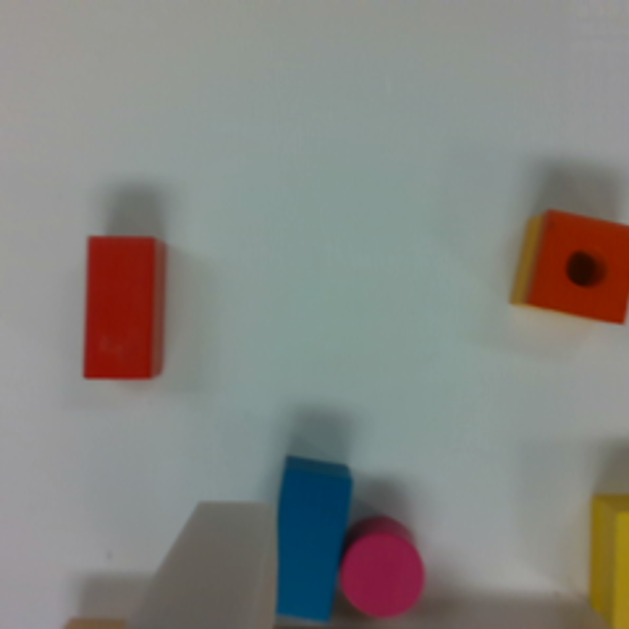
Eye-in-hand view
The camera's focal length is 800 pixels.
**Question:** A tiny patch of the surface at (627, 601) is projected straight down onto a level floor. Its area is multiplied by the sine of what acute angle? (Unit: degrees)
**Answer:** 89 degrees

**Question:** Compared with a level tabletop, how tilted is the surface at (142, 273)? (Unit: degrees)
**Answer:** 3 degrees

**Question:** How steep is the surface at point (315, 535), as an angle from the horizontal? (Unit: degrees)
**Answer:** 0 degrees

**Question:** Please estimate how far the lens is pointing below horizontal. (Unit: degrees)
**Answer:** 89 degrees

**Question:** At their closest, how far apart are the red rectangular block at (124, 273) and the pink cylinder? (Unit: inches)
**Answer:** 4.1 in

